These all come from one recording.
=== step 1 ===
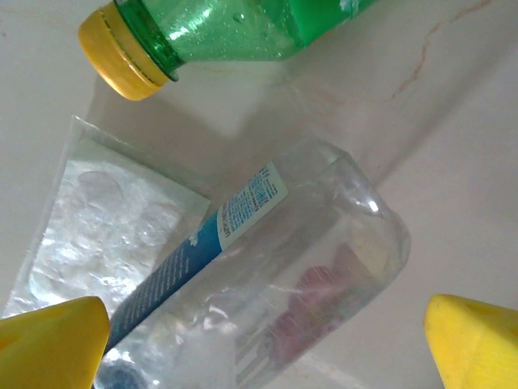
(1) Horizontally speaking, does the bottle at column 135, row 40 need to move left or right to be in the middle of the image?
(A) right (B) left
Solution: (A) right
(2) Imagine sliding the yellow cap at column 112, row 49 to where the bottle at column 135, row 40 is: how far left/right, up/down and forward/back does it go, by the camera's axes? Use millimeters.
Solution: right: 8 mm / up: 2 mm / back: 1 mm
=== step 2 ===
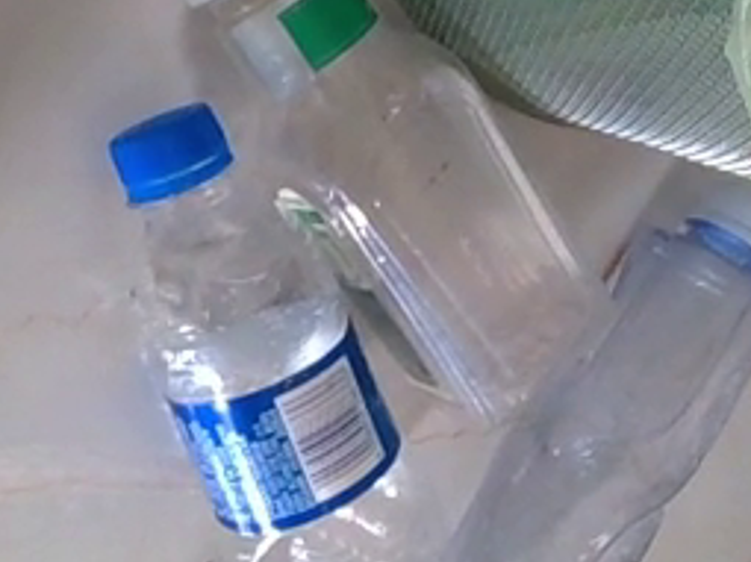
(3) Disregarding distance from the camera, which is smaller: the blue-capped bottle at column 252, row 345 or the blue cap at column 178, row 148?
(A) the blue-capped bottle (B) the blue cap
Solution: (B) the blue cap
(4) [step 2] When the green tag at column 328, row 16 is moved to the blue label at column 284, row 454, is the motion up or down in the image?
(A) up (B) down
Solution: (B) down
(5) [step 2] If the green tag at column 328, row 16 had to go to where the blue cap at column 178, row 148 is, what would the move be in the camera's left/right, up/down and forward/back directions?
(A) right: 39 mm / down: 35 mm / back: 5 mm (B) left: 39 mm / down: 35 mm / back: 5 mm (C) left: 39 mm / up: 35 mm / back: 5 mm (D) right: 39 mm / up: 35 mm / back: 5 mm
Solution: (B) left: 39 mm / down: 35 mm / back: 5 mm
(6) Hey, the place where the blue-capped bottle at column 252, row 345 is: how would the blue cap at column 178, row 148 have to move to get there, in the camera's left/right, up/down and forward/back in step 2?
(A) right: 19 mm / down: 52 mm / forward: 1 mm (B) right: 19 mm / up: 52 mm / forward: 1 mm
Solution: (A) right: 19 mm / down: 52 mm / forward: 1 mm
